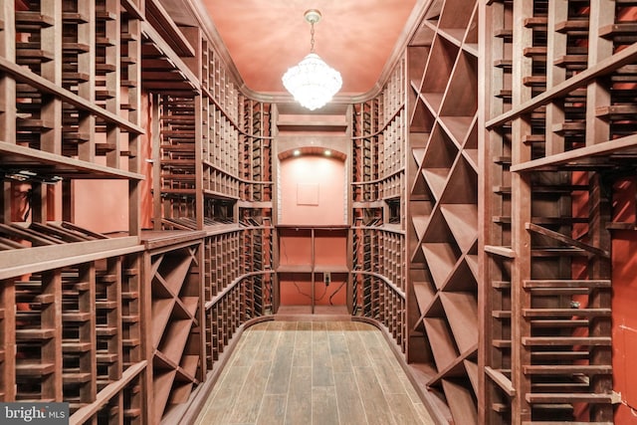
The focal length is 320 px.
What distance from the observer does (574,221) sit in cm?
132

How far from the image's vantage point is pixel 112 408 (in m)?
1.30

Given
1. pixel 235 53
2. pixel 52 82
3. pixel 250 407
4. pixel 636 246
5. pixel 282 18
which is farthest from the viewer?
pixel 235 53

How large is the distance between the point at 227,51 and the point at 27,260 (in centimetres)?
257

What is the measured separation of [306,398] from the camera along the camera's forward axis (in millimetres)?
2246

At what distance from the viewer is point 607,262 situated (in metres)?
1.27

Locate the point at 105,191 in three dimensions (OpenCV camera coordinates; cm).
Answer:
(-136, -13, 205)

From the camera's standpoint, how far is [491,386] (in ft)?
4.61

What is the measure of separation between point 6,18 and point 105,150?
20.8 inches

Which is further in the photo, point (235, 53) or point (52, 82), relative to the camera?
point (235, 53)

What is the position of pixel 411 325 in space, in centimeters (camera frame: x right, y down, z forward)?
(76, 92, 263)

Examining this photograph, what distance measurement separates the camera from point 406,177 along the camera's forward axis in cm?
263

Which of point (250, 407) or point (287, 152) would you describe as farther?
point (287, 152)

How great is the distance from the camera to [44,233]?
1222mm

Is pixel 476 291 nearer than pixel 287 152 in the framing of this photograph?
Yes

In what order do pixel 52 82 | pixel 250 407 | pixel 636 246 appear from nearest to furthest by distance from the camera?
pixel 52 82 < pixel 636 246 < pixel 250 407

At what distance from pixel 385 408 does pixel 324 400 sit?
409 mm

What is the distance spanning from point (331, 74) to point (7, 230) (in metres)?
2.42

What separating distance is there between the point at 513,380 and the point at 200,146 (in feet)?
7.23

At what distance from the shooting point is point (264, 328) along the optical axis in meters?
3.66

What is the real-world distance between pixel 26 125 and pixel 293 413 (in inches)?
80.5

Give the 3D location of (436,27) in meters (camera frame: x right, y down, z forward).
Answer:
(0.79, -1.24, 2.17)

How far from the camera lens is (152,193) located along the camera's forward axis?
8.26ft
